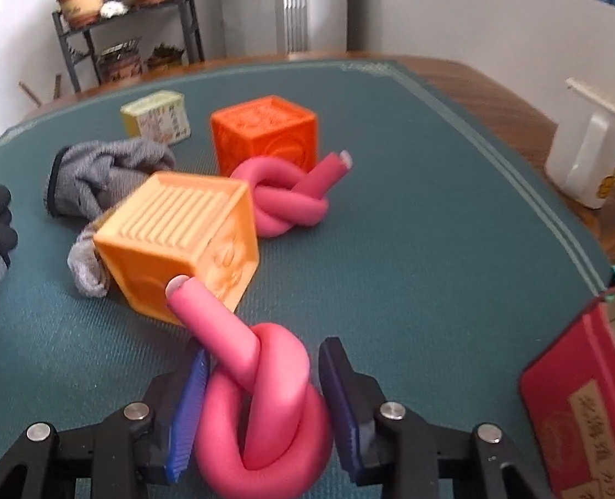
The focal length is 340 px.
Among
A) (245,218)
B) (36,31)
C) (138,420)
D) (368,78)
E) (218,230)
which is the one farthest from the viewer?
(36,31)

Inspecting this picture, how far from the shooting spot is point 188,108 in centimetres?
36.9

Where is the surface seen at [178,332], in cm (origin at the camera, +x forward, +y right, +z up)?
(15.3, -6.2, -4.1)

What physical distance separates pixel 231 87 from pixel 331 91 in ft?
0.456

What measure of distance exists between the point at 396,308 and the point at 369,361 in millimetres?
33

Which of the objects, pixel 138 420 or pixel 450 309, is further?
pixel 450 309

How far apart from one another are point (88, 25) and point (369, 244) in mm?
1540

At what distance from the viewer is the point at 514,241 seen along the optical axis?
0.201 meters

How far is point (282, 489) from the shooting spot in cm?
7.6

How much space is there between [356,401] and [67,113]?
0.615m

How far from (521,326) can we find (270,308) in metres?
0.137

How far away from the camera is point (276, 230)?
7.61 inches

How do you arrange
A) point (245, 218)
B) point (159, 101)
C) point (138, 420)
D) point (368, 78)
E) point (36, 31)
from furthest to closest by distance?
point (36, 31) → point (368, 78) → point (159, 101) → point (245, 218) → point (138, 420)

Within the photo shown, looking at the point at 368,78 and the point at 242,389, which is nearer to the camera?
the point at 242,389

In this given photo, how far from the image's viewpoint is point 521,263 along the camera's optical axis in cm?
18.7

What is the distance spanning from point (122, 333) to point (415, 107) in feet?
1.232

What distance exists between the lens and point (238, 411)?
3.97 inches

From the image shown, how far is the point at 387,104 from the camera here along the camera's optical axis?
36.8 cm

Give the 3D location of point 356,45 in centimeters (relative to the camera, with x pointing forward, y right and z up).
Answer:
(132.1, 25.1, 91.7)

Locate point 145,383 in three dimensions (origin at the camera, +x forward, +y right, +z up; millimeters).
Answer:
(132, -72, -61)

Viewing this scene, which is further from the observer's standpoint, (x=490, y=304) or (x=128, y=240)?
(x=490, y=304)

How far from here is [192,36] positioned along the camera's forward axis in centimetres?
130.4

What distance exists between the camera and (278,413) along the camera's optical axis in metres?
0.090
